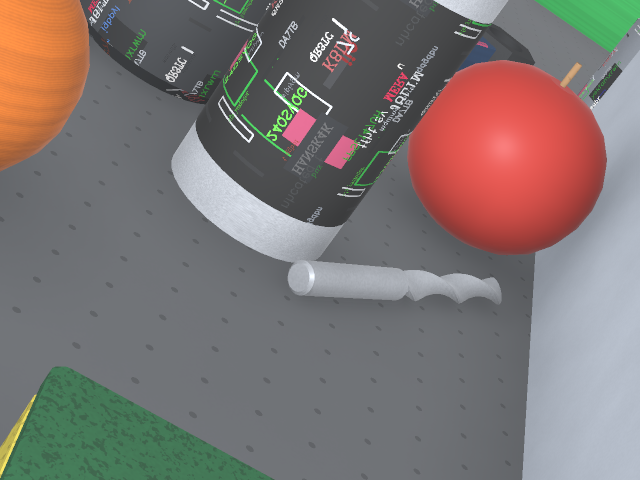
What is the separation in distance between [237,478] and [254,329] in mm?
111

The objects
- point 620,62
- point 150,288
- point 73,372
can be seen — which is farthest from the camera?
point 620,62

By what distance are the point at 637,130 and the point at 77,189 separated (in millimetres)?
249

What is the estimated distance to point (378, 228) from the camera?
0.444m

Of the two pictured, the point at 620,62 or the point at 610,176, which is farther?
the point at 620,62

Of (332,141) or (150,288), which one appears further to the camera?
(332,141)

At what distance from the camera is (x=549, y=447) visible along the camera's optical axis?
0.353 metres

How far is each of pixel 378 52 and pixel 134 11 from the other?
10.6cm

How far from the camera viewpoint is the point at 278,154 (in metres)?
0.360

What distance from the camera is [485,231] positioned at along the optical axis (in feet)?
1.493

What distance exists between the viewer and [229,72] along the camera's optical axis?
0.375 meters

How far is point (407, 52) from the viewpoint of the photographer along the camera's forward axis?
34.6 cm

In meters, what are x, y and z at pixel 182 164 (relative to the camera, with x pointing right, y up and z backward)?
(-0.042, 0.023, -0.380)

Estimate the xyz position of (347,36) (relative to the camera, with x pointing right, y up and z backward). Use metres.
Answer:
(0.008, 0.056, -0.345)

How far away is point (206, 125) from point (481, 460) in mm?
127

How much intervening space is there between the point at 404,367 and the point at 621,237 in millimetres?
100

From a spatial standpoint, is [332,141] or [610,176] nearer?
[332,141]

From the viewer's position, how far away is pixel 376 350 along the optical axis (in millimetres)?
368

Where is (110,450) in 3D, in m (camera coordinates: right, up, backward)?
(-0.036, -0.036, -0.212)

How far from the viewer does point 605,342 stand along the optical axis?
366mm

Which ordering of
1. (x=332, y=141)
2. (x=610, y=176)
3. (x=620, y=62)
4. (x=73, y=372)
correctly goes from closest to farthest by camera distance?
(x=73, y=372) → (x=332, y=141) → (x=610, y=176) → (x=620, y=62)

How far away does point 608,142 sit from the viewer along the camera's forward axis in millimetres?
530

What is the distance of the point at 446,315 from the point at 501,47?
0.334 metres
